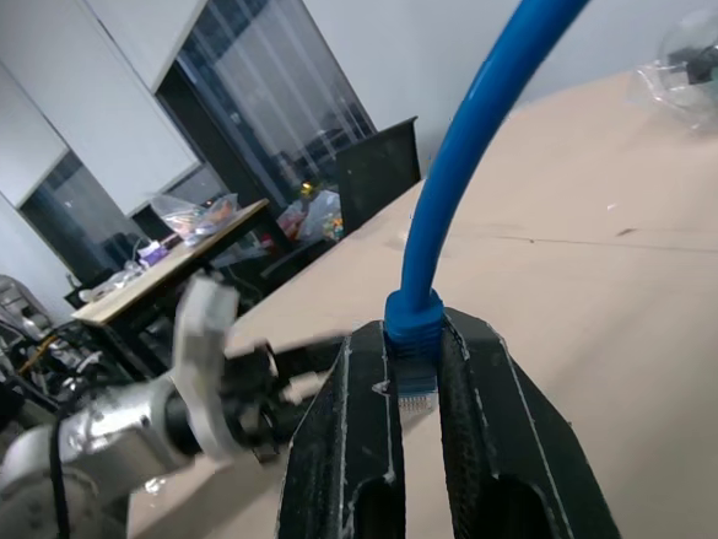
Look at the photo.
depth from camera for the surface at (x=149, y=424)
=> It's 0.281 m away.
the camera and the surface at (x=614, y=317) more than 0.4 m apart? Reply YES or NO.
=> NO
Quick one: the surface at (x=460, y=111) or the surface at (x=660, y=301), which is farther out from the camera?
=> I'd go with the surface at (x=660, y=301).
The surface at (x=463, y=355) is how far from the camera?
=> Estimated at 0.075 m.
